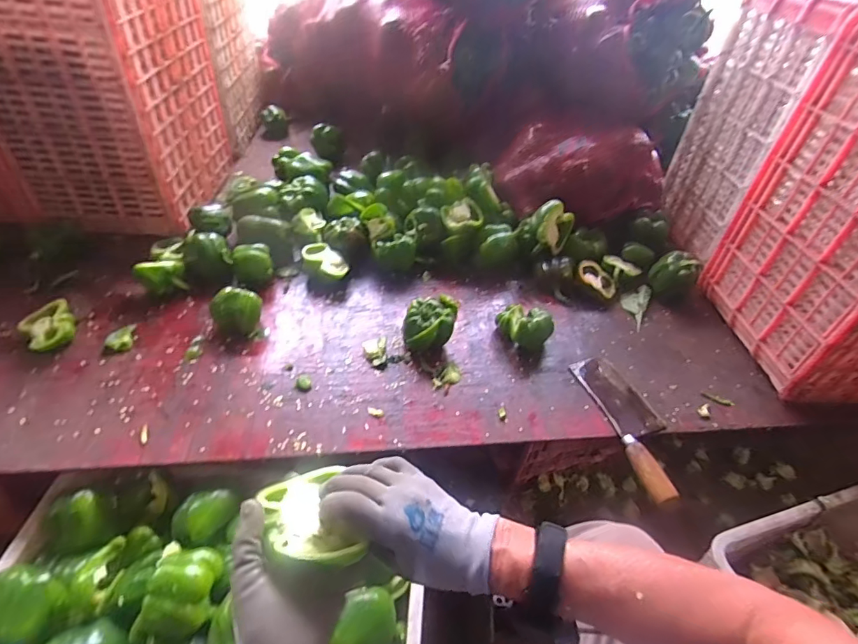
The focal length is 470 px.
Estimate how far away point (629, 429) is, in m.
0.705
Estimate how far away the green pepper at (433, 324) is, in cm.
77.8
